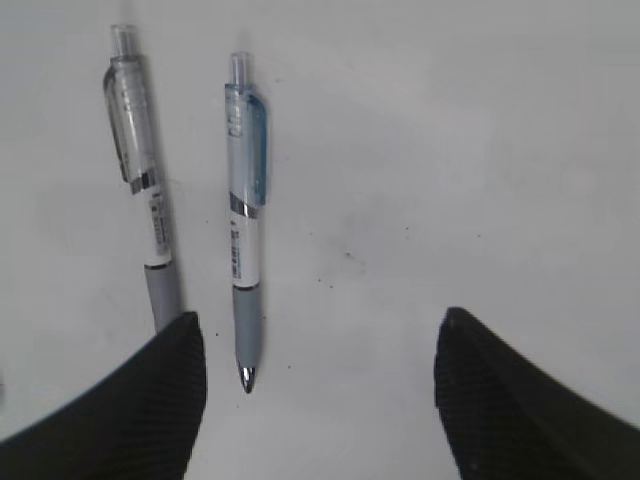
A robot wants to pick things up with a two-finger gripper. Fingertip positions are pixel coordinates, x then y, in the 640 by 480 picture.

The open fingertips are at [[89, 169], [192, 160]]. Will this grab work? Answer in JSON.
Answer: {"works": true}

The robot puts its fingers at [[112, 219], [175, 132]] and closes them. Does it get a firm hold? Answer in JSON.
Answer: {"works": false, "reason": "slips"}

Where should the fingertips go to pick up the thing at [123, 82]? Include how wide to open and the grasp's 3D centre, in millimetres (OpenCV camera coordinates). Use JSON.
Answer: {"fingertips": [[84, 172], [201, 181]], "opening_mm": 48, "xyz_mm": [-75, -18, 206]}

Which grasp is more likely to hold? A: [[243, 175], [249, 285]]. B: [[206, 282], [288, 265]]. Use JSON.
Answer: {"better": "B", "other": "too_narrow"}

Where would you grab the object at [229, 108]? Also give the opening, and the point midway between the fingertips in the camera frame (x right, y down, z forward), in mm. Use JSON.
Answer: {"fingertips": [[209, 242], [284, 244]], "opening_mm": 33, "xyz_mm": [-33, 10, 214]}

